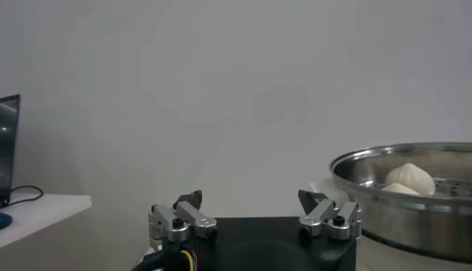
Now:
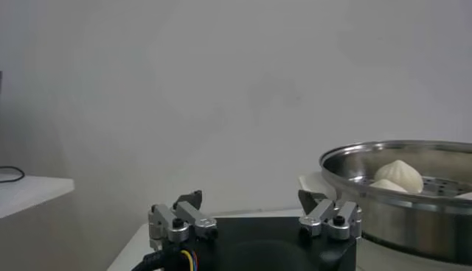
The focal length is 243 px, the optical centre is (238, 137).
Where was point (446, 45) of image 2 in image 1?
[447, 47]
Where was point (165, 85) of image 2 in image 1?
[174, 99]
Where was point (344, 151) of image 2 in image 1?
[354, 156]
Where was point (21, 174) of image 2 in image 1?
[40, 193]
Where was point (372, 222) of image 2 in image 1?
[385, 225]
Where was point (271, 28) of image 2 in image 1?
[273, 40]
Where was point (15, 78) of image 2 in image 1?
[31, 100]
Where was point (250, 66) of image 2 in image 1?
[255, 78]
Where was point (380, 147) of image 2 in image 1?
[389, 151]
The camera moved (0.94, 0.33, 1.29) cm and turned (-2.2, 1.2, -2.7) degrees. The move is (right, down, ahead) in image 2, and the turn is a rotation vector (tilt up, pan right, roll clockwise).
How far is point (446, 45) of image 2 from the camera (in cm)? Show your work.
Same point in image 1: (447, 47)
Lens distortion: small
Without the rotation = (447, 47) rotated by (2.2, -1.2, 2.7) degrees = (445, 48)
Disparity in y = 48 - 45 = 3 px, too small to triangulate
Depth: about 62.0 cm
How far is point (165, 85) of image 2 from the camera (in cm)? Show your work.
Same point in image 1: (174, 99)
Lens distortion: small
Without the rotation = (174, 99) rotated by (2.2, -1.2, 2.7) degrees = (170, 86)
Disparity in x = 170 - 165 = 5 px, too small to triangulate
Depth: about 65.9 cm
